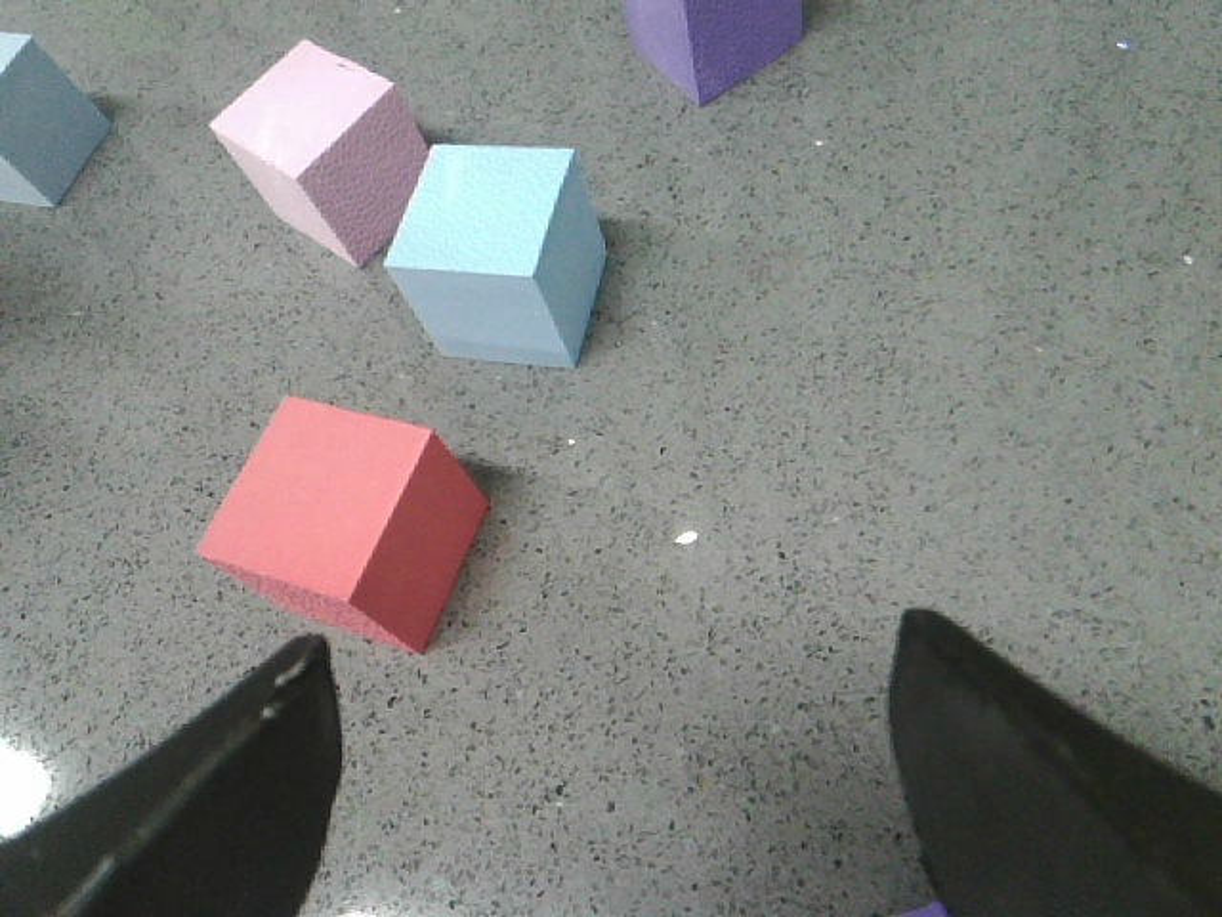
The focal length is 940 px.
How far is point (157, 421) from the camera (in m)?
0.414
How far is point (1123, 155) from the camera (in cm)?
37.8
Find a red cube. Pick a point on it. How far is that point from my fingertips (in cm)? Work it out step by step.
Where the fingertips would meet: at (629, 694), depth ≈ 11.7 cm
Red cube: at (346, 518), depth ≈ 30.0 cm
Forward = object depth - fingertip depth = 30.0 - 11.7 = 18.3 cm
Right of the fingertips ≈ -8.5 cm
Down from the fingertips ≈ -0.6 cm
Straight-line distance = √(forward² + right² + down²) = √(18.3² + (-8.5)² + (-0.6)²) = 20.2 cm
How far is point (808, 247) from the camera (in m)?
0.388
